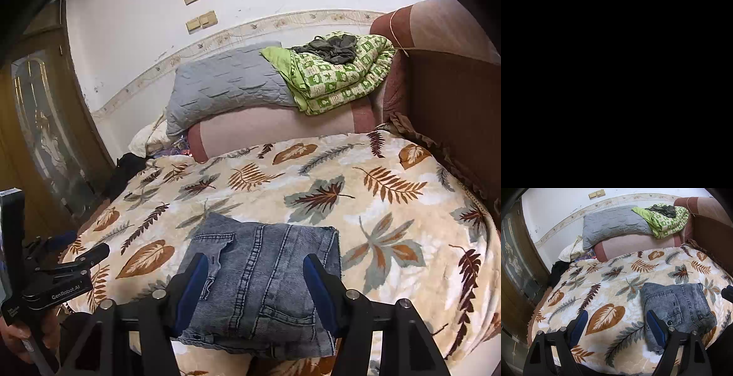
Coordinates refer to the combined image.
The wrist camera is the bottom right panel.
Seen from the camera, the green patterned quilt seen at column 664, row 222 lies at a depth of 17.2 inches.
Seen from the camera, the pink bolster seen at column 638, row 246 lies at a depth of 25.8 inches.
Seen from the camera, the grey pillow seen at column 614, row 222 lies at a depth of 22.4 inches.
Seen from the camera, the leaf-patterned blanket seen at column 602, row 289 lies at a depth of 17.5 inches.
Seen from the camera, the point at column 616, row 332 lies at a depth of 10.2 inches.
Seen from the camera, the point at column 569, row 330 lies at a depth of 2.8 inches.
